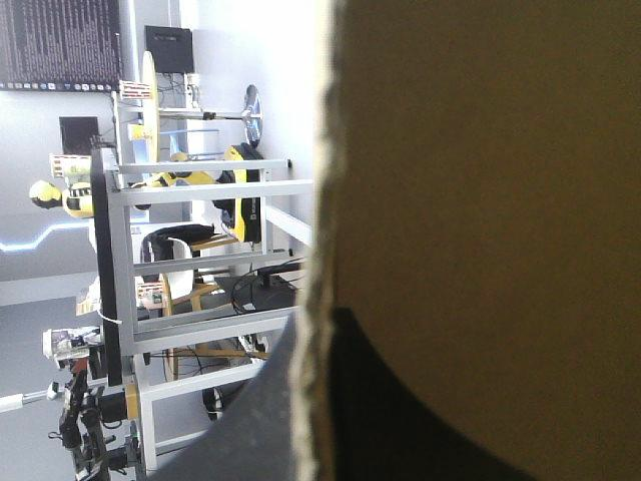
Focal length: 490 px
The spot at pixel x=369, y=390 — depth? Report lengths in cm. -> Somewhere near 8.1 cm.
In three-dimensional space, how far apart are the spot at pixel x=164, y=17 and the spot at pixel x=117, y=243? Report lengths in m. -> 4.499 m or so.
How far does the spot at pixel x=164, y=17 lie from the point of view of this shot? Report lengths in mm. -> I'd estimate 5628 mm.
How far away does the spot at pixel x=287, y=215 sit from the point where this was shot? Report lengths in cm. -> Depth: 308.5 cm.
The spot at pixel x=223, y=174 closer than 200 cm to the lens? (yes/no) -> No
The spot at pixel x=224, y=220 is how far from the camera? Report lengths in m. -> Estimated at 4.375 m.
